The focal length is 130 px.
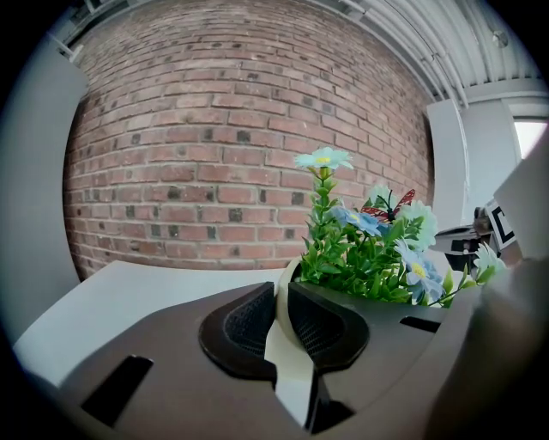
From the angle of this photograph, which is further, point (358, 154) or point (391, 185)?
point (391, 185)

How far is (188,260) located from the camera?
13.98 inches

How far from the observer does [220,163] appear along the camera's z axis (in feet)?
1.085

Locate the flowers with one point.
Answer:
[369, 249]

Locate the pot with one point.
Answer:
(284, 344)

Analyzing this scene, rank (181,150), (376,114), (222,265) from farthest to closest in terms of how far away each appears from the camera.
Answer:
(376,114), (222,265), (181,150)

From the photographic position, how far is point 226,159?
0.333 metres

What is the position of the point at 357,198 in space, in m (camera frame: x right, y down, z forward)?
(0.317, -0.087, 0.467)

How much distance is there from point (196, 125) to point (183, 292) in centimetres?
44.8

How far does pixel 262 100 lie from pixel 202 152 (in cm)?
24.1

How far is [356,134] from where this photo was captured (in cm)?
41.6

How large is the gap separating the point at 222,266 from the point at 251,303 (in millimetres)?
370

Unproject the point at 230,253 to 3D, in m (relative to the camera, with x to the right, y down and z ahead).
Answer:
(-0.147, 0.107, 0.385)

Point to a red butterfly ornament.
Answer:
(390, 212)

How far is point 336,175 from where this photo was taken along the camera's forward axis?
42.6 cm

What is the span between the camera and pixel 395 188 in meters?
0.528

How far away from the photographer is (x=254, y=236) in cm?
39.5

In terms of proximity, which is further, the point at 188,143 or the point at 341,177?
the point at 341,177

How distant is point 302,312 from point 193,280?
0.344 meters

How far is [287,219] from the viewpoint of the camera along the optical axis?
1.349 feet
